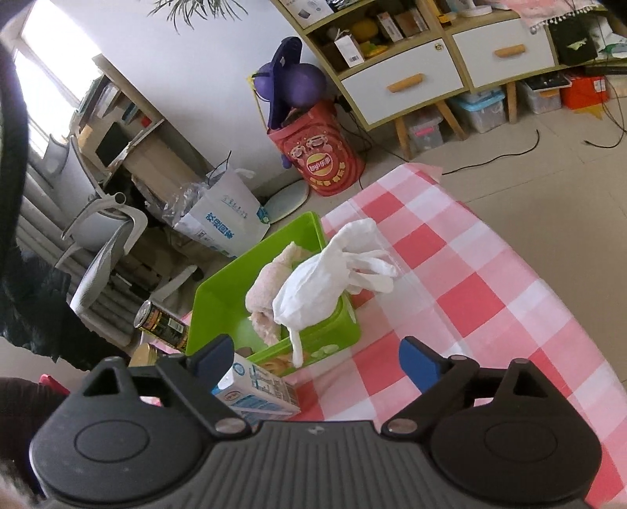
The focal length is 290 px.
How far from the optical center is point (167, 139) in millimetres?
1302

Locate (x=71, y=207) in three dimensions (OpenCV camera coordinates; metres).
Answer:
(-1.311, -0.347, 1.130)

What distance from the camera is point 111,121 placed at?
3.980 feet

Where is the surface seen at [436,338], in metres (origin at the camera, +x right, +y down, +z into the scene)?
(0.120, 0.066, 0.268)

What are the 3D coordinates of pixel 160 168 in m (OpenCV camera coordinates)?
(-0.754, -0.502, 1.212)

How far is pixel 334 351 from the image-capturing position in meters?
0.33

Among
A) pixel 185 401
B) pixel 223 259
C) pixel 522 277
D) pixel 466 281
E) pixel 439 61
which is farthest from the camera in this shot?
pixel 223 259

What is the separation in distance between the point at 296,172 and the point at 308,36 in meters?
0.74

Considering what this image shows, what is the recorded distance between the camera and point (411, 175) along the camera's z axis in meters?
0.45

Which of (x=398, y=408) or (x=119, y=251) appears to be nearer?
(x=398, y=408)

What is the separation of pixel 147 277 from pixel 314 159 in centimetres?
129.7

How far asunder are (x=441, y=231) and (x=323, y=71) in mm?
859

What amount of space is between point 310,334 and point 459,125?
3.337ft

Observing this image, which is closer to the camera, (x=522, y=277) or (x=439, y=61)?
(x=522, y=277)

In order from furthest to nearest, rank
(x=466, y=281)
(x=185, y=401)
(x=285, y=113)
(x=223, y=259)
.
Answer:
1. (x=223, y=259)
2. (x=285, y=113)
3. (x=466, y=281)
4. (x=185, y=401)

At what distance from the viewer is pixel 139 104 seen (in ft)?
3.47

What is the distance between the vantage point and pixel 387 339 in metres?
0.30

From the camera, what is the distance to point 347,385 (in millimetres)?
294

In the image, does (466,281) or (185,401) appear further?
(466,281)

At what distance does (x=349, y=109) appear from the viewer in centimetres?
101.5

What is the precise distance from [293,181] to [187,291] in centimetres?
78.7

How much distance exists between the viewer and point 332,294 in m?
0.26

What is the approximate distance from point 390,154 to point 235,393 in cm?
105.8
